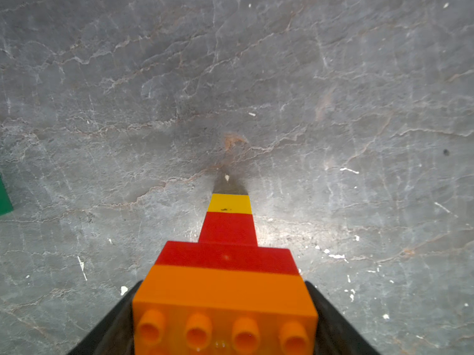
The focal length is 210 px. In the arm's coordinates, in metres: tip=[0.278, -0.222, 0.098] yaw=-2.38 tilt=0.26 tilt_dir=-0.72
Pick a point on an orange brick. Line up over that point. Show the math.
Orange brick: at (225, 331)
Where the gripper would land: (224, 288)
Gap right in the picture ≈ 0.001 m
Gap up in the picture ≈ 0.005 m, after correcting for the viewing angle (in raw pixels, the point is below the landing spot)
Picture right, in the arm's axes = (cos(yaw), sin(yaw)) = (cos(-2.38), sin(-2.38)) = (-0.724, -0.690)
Picture up, in the arm's axes = (-sin(yaw), cos(yaw)) = (0.690, -0.724)
Move = gap right * picture right + gap up * picture up = 0.001 * (-0.724, -0.690) + 0.005 * (0.690, -0.724) = (0.003, -0.004) m
Target = tip + move = (0.278, -0.222) + (0.003, -0.004) = (0.281, -0.226) m
Length of the move = sqrt(0.003^2 + (-0.004)^2) = 0.005 m
Lined up already (within 0.02 m)? 0.005 < 0.02, so yes
